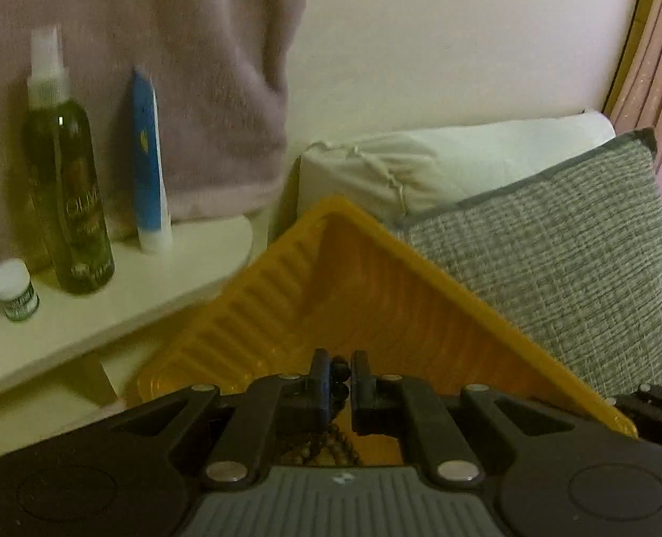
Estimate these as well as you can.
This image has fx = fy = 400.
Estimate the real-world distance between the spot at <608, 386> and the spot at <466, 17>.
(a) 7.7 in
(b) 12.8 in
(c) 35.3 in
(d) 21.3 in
(d) 21.3 in
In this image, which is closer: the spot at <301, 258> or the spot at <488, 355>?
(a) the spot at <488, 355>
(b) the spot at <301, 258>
(a) the spot at <488, 355>
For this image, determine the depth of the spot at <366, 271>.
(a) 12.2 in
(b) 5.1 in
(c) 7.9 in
(a) 12.2 in
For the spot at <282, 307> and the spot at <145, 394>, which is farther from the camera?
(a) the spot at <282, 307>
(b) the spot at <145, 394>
(a) the spot at <282, 307>
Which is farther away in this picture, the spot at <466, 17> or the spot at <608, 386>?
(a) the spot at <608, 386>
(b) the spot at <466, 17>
(b) the spot at <466, 17>
